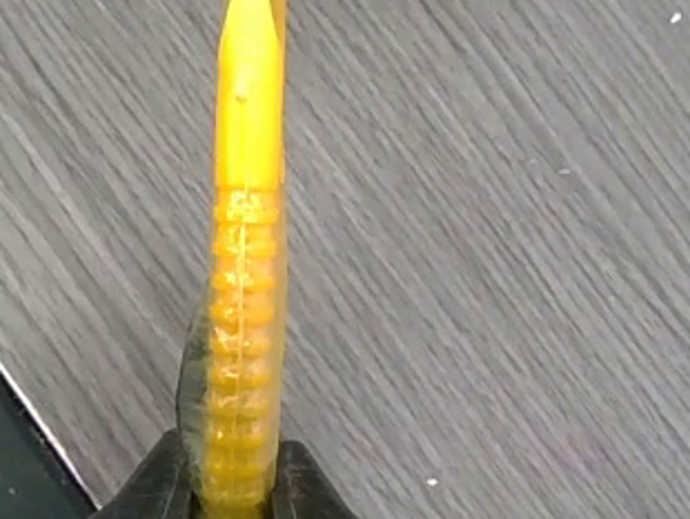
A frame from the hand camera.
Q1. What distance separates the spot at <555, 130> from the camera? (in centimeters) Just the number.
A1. 20.5

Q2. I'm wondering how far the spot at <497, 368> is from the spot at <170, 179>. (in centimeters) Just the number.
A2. 7.9

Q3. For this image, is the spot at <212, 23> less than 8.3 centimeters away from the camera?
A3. nope

